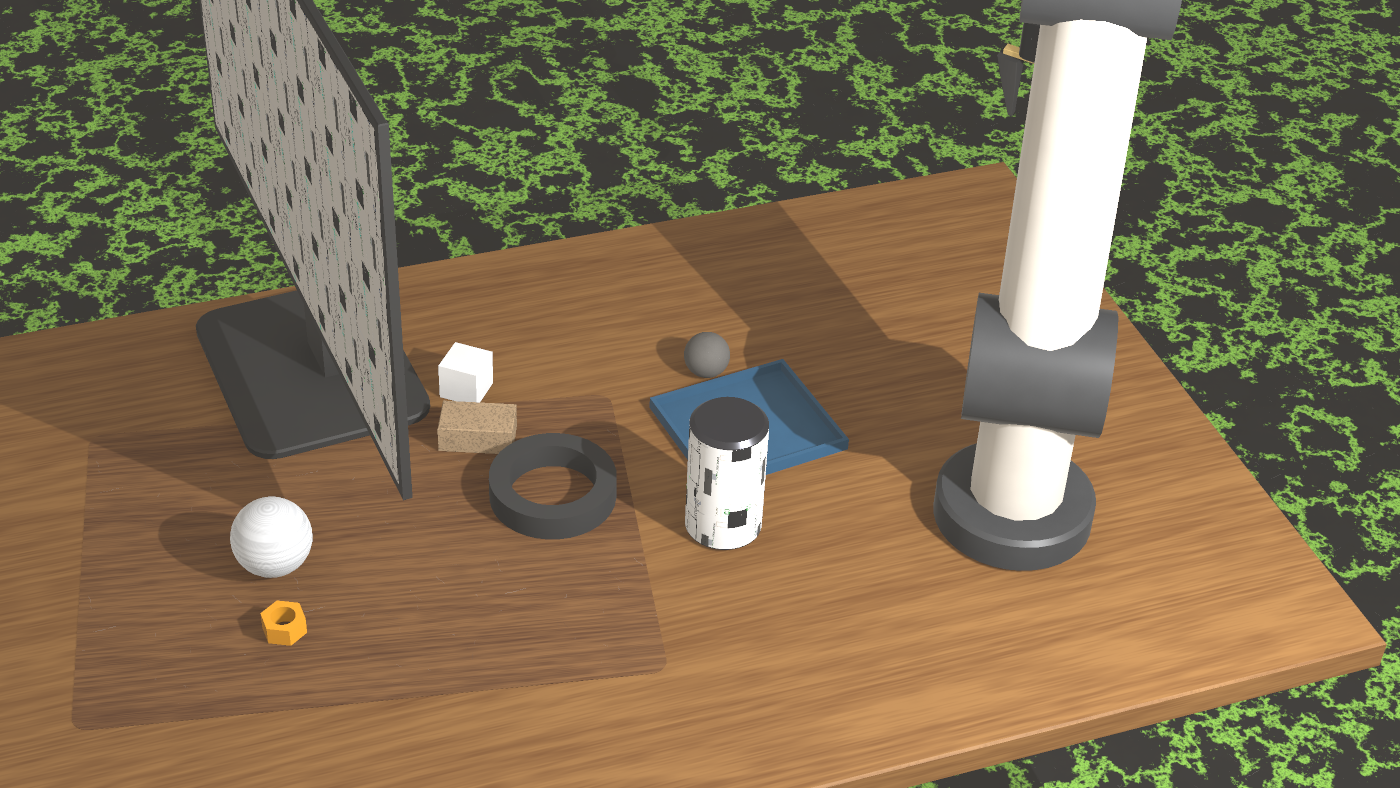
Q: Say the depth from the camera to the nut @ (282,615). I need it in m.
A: About 1.78 m.
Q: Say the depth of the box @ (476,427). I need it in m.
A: About 1.94 m.
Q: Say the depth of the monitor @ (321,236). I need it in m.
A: About 1.82 m.
